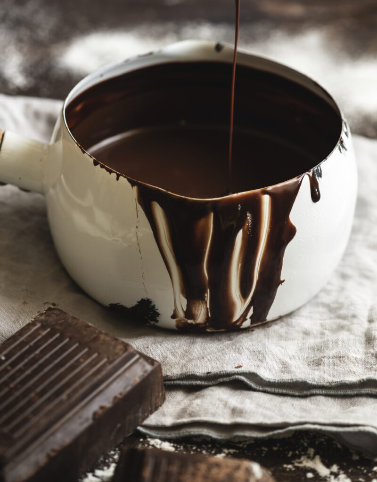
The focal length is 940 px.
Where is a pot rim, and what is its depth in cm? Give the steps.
Pixel: (197, 55)
Endpoints: (77, 84), (340, 107)
Size in pixels = √((340 − 77)² + (107 − 84)²) = 264 px
Actual size ≈ 12.3 cm
Distance from the camera = focal length × actual size ÷ size in pixels = 940 × 12.3 ÷ 264 = 43.8 cm
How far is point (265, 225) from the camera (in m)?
0.364
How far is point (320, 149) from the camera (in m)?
0.449
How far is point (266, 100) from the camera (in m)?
0.456
